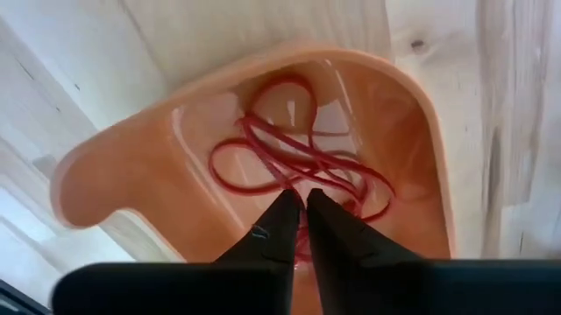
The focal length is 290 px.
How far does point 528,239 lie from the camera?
0.569ft

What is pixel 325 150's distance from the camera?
0.452 feet

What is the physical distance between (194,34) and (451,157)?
13.3 cm

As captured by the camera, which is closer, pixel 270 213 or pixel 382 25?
pixel 270 213

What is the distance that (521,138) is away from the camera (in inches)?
5.31

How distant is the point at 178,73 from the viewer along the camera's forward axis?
120 mm

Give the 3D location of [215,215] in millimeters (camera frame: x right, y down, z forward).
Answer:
(-35, 33, 157)

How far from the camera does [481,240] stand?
0.573 feet

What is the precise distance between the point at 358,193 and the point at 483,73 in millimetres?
77

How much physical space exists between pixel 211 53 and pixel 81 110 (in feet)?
0.226

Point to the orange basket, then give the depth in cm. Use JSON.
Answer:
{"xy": [132, 176], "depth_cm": 12.3}

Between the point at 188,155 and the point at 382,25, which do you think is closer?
the point at 382,25

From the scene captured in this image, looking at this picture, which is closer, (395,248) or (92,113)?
(395,248)

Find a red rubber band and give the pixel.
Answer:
[291, 185]

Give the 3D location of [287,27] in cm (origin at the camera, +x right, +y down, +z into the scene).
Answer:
(0.4, -5.0, 11.0)

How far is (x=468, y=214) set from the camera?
0.163m

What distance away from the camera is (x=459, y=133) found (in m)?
0.134

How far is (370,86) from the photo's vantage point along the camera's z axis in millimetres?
121

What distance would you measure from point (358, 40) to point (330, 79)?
1.8 cm
